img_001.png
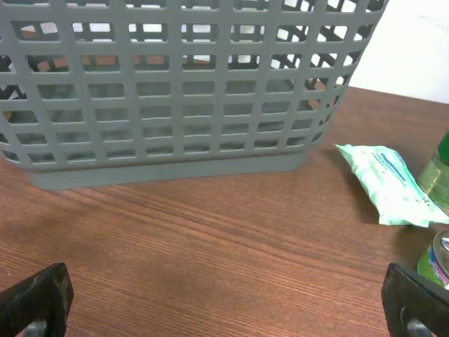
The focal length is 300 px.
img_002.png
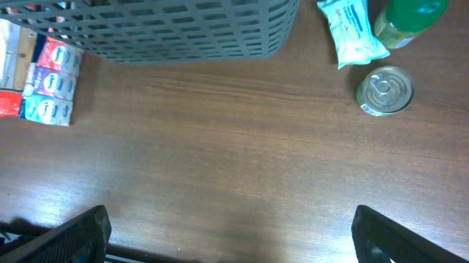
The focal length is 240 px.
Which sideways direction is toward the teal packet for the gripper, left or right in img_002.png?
Right
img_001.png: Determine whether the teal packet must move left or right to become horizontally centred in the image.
Left
